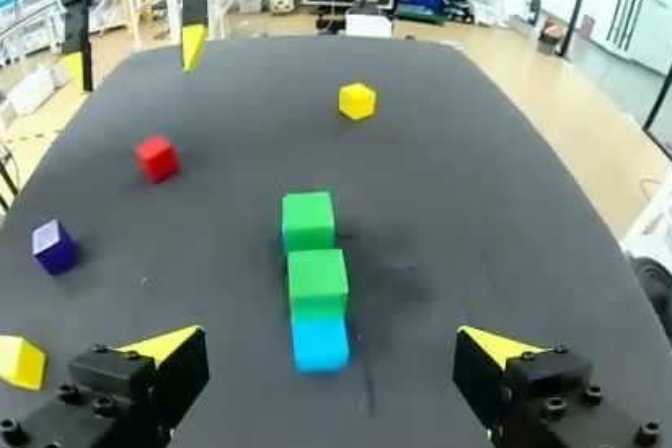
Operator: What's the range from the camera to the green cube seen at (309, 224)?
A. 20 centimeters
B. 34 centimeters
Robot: A
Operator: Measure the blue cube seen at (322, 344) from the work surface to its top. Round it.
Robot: 3 centimeters
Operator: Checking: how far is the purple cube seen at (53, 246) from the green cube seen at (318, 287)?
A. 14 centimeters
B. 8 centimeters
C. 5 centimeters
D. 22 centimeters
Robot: D
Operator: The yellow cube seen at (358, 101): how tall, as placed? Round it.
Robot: 3 centimeters
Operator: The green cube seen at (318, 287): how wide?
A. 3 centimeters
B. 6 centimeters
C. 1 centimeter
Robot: A
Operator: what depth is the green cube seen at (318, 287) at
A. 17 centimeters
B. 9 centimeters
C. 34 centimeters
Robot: A
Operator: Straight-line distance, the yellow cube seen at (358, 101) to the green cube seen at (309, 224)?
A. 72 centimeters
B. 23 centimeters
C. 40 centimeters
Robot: B
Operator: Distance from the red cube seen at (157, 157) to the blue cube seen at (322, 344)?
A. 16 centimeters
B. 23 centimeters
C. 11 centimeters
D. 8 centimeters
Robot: B
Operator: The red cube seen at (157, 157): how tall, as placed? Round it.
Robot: 3 centimeters
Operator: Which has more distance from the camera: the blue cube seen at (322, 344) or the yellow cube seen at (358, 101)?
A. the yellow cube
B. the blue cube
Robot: A
